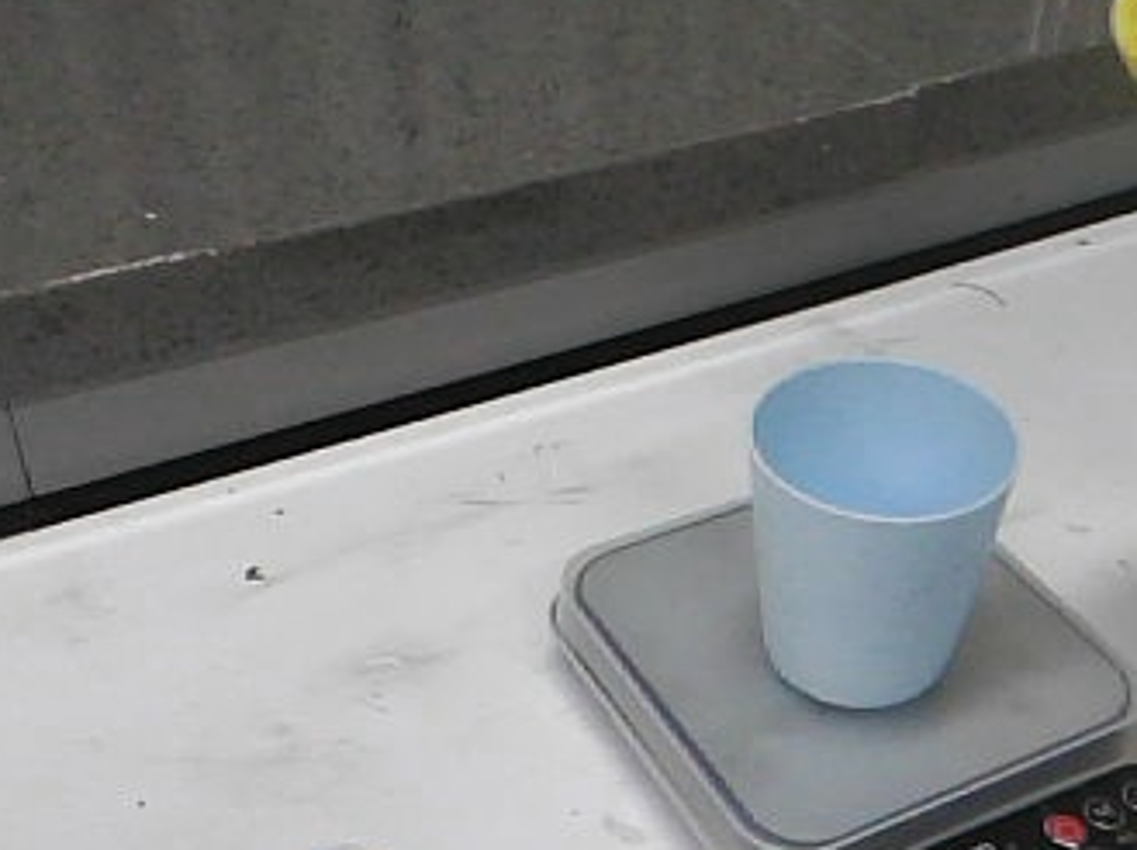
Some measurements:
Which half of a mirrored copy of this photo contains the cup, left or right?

left

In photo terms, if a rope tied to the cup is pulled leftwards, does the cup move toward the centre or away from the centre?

toward the centre

